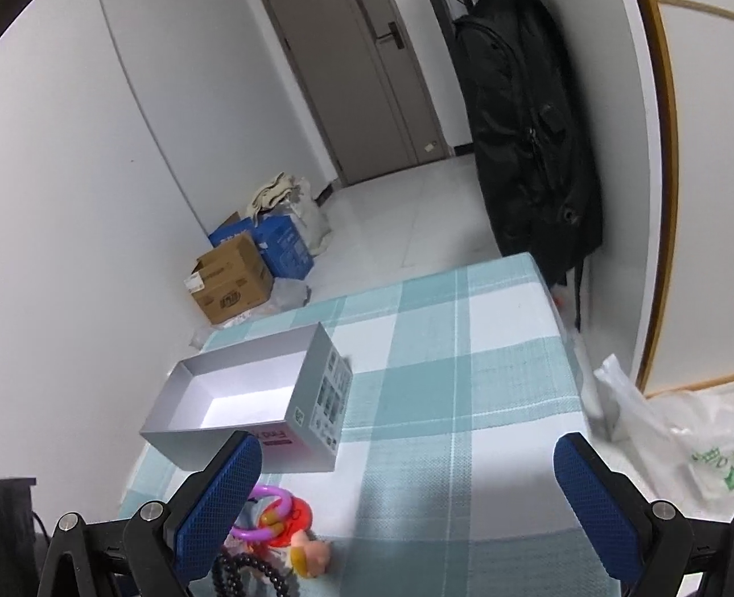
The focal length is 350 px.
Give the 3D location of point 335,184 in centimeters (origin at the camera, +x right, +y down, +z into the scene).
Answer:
(-25.6, -87.4, 260.8)

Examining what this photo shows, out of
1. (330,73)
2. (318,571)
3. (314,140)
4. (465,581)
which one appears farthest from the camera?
(314,140)

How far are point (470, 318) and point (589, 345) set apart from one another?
496 millimetres

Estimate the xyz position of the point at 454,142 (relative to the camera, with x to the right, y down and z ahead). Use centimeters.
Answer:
(57.8, -109.7, 222.5)

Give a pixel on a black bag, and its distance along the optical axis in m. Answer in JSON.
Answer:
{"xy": [531, 136], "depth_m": 0.360}

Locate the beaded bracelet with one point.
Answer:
(264, 591)

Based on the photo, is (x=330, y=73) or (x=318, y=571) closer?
(x=318, y=571)

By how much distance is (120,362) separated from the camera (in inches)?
35.87

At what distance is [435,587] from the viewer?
0.439ft

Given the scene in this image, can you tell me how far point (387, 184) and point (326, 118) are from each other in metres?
0.71

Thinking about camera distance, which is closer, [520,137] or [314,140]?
[520,137]

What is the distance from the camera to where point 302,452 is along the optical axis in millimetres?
214

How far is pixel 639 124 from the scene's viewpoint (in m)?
0.22

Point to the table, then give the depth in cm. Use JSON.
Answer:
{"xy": [457, 392], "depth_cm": 23.8}

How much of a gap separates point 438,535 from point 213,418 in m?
0.26

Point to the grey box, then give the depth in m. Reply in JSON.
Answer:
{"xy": [242, 386], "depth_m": 0.333}

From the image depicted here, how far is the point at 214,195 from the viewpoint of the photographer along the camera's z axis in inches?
56.99

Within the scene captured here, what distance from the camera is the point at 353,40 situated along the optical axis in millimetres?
1911

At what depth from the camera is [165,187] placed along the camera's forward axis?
46.50 inches

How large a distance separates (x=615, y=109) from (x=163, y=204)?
1393mm

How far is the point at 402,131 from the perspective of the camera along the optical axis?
226.6 centimetres
